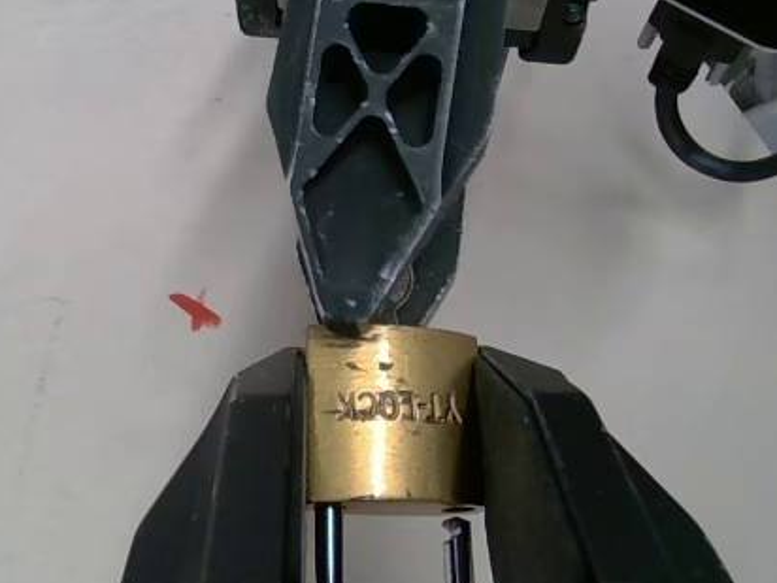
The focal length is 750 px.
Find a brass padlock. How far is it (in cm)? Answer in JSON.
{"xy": [389, 389], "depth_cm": 9.2}
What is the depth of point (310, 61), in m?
0.09
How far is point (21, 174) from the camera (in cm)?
21.8
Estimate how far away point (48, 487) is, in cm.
17.1
